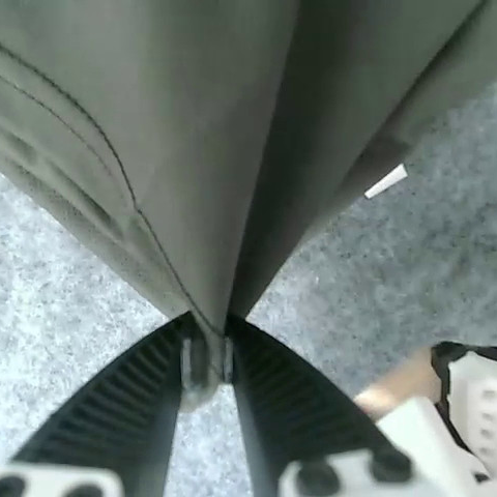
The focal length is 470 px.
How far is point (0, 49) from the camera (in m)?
0.12
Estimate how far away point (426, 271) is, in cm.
15.7
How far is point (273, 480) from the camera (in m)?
0.08
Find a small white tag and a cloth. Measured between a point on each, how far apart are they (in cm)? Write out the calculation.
Small white tag: pixel (399, 173), depth ≈ 14.5 cm
Cloth: pixel (220, 111), depth ≈ 12.4 cm
Gap in the image plane ≈ 5.6 cm
Depth gap = 14.5 - 12.4 = 2.1 cm
Total distance = √(gap in the image plane² + depth gap²) = √(5.6² + 2.1²) = 6.0 cm
